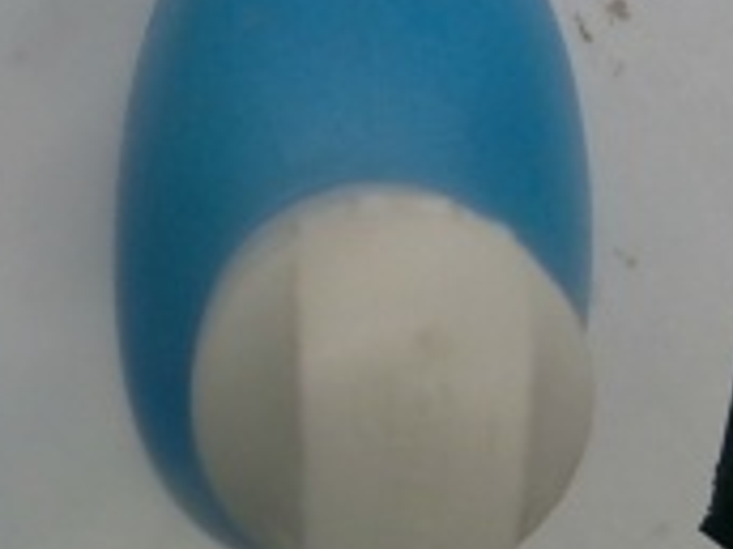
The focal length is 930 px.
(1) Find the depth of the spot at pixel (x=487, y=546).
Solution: Roughly 7.1 centimetres
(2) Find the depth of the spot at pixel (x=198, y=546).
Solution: Roughly 28.2 centimetres
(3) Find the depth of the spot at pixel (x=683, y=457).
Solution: Roughly 29.6 centimetres
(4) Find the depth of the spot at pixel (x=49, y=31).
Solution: Roughly 24.0 centimetres
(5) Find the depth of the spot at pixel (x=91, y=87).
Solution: Roughly 24.5 centimetres
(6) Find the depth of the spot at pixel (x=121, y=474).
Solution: Roughly 27.3 centimetres
